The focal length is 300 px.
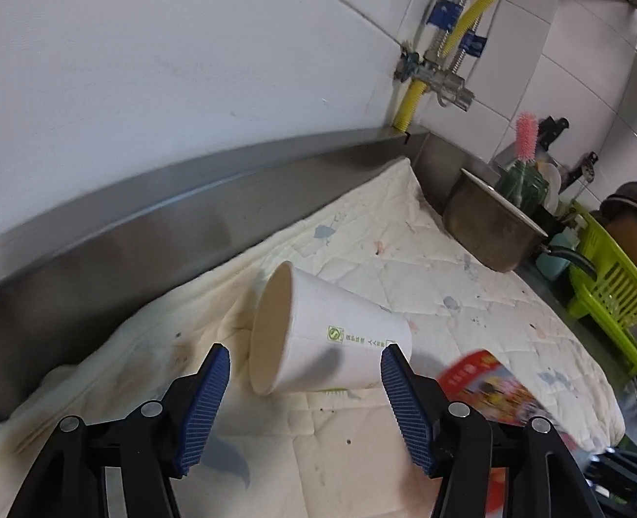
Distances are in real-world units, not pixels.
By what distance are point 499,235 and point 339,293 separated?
34.6 centimetres

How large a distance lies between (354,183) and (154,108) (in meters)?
0.229

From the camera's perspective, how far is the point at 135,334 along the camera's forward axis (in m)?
0.104

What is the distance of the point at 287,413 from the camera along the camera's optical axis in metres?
0.163

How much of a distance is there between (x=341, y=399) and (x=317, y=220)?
5.52 inches

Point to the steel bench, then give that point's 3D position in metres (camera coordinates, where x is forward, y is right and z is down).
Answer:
(117,230), at (0.087, -0.070, -0.011)

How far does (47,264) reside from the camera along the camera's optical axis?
6.5cm

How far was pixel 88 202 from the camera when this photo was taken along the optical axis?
0.284 ft

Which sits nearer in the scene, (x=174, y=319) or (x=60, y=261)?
(x=60, y=261)

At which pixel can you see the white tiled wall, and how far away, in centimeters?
(107,79), 7.1 centimeters

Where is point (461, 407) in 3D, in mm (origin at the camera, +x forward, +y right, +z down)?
(72, 42, 42)

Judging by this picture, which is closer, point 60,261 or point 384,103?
point 60,261

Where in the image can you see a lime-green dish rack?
(615, 299)

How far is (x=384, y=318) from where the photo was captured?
17.2 cm

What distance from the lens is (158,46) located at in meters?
0.080

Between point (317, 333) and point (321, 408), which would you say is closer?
point (317, 333)

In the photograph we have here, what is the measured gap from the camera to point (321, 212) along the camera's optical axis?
0.820ft

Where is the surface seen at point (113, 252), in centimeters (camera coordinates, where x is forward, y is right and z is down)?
(9.0, -7.3, -0.3)

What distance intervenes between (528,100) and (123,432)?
0.681 m

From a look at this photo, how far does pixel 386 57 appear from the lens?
0.247 m
